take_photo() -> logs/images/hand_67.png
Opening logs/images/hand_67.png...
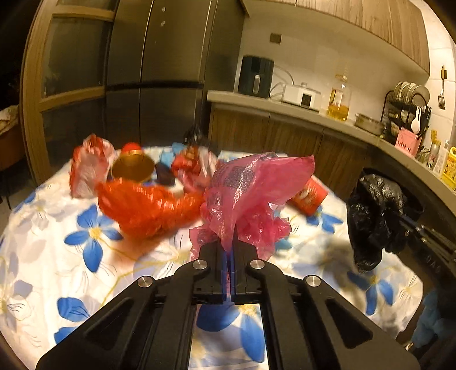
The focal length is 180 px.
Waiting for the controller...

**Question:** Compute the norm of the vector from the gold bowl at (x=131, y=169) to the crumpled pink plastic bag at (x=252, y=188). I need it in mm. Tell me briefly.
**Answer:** It comes to 264 millimetres.

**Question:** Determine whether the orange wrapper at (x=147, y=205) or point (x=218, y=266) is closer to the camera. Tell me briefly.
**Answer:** Point (x=218, y=266) is nearer the lens.

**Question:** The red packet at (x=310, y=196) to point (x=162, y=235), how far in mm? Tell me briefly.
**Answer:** Roughly 224 millimetres in a straight line.

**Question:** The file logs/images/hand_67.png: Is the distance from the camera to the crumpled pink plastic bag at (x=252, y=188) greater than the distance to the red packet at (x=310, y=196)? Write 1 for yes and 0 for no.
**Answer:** 0

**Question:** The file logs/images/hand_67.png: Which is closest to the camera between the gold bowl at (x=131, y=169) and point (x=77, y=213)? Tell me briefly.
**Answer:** It looks like point (x=77, y=213) is nearer.

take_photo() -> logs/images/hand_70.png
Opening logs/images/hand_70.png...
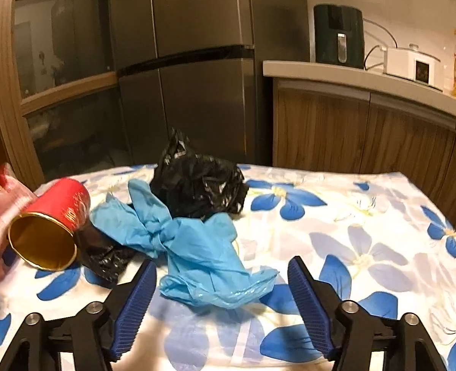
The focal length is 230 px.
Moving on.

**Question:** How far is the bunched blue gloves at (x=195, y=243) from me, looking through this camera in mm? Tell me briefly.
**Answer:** Approximately 140 millimetres.

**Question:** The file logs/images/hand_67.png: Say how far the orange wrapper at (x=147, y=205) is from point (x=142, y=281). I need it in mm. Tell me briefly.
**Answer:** I'd say 110 millimetres.

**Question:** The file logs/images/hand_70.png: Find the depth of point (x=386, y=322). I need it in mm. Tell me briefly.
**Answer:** The depth is 62 millimetres.

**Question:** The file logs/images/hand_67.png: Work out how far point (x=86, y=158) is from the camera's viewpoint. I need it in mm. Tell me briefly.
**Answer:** Depth: 206 millimetres.

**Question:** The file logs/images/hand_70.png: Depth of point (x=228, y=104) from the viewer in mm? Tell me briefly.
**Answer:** About 678 millimetres.

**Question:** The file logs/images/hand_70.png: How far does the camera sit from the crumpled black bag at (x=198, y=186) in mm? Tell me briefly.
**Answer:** About 191 millimetres from the camera.

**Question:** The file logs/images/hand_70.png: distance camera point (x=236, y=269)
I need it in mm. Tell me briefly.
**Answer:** Depth: 132 millimetres.

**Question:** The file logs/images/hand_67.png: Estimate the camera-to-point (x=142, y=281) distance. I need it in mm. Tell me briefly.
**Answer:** Approximately 64 millimetres.

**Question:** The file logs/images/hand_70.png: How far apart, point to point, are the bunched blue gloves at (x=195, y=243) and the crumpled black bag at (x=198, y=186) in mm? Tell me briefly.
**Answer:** The distance is about 62 millimetres.

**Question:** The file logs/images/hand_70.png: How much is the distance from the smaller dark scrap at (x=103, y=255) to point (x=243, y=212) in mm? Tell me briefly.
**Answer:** I'd say 139 millimetres.

